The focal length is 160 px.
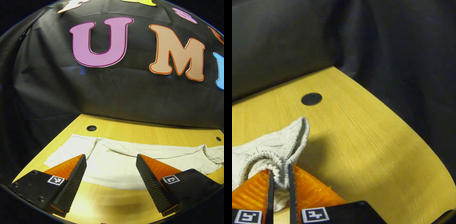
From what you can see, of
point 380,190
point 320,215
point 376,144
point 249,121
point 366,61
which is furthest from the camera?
point 366,61

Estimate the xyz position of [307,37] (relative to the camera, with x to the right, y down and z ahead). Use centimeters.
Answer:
(-8.9, -25.0, 39.7)

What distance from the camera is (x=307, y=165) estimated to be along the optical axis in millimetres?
246

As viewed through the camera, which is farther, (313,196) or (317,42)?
(317,42)

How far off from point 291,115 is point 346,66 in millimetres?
317

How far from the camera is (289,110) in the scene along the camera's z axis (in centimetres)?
36.3

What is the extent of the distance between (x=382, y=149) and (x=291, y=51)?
37.4 centimetres

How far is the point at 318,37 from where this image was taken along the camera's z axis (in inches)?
16.43

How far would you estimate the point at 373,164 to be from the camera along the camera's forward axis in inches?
9.85

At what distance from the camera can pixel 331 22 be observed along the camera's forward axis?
41.2 centimetres

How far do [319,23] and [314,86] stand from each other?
8.96 inches

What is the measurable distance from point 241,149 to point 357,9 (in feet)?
1.951

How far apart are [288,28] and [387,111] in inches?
13.90

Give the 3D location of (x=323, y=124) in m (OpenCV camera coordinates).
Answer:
(-0.043, 0.030, 0.325)

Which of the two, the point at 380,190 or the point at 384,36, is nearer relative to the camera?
the point at 380,190

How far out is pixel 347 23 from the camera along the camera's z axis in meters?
0.446

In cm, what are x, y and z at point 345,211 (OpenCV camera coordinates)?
(0.9, 6.2, 7.0)

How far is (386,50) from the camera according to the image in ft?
1.714

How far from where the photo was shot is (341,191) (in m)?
0.211

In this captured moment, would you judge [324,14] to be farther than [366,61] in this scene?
No

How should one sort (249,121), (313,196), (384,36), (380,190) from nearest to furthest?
(313,196), (380,190), (249,121), (384,36)

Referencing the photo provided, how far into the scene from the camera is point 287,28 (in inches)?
13.44

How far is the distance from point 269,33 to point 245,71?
14.2cm
